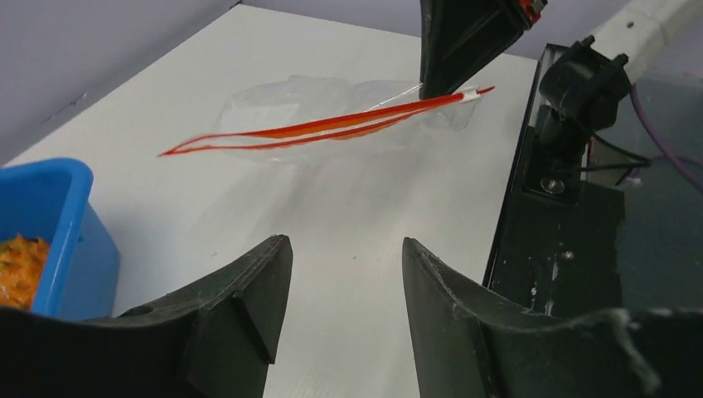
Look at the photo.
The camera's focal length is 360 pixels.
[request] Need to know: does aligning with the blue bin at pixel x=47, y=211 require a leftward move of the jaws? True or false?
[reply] True
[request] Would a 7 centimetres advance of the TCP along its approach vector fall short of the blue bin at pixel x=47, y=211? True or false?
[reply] True
